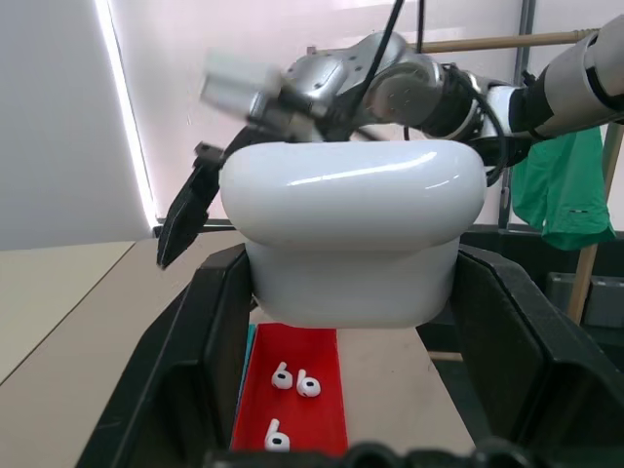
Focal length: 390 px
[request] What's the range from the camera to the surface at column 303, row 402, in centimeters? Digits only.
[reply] 30.3
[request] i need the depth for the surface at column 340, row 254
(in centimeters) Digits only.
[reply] 8.8
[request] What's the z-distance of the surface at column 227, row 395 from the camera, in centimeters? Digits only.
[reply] 7.2
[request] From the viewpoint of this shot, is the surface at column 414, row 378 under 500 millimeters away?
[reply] yep
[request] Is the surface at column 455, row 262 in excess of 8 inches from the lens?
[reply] nope
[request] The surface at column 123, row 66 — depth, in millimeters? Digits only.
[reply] 1204
